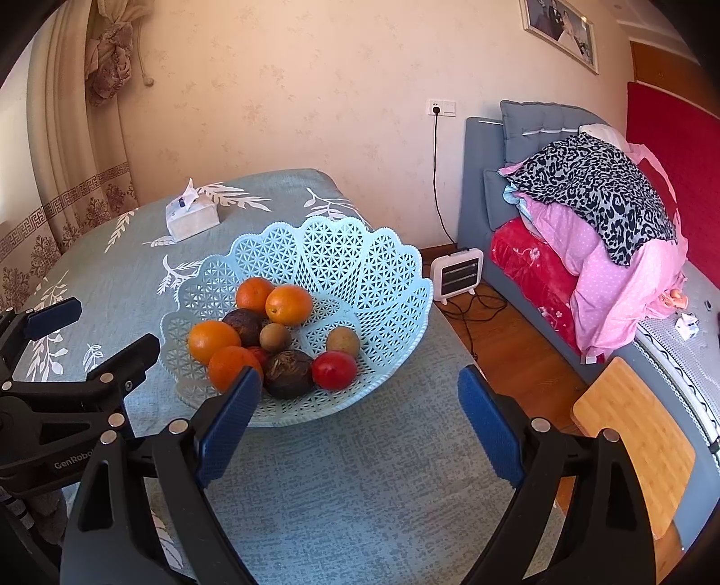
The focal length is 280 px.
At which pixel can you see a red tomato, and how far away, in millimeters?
(334, 370), 171 millimeters

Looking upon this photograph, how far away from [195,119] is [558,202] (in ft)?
5.217

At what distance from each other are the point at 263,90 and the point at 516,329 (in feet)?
5.248

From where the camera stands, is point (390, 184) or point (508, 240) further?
point (390, 184)

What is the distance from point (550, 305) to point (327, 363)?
1.188 metres

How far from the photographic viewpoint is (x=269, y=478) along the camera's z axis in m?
0.136

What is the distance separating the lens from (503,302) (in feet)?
4.387

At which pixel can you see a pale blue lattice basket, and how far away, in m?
(360,265), 0.263 m

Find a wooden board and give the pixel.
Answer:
[634, 445]

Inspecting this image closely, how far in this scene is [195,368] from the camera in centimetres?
17.7

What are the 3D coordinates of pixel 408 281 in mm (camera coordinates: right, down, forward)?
(40, -11, 215)

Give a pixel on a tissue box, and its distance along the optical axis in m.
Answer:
(191, 218), 0.397 m

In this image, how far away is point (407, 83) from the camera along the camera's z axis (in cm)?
103.3

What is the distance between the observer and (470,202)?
141.3 centimetres

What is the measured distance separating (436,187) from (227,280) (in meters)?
1.415

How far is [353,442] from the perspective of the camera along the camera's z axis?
0.153m

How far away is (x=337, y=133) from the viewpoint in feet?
3.640

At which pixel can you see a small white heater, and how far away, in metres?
[456, 274], 1.309 metres

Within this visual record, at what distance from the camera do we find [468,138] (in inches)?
49.14

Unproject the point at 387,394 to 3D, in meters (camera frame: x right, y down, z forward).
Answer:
(0.021, 0.068, 0.181)

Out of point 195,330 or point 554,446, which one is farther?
point 195,330

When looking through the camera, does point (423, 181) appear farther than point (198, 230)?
Yes
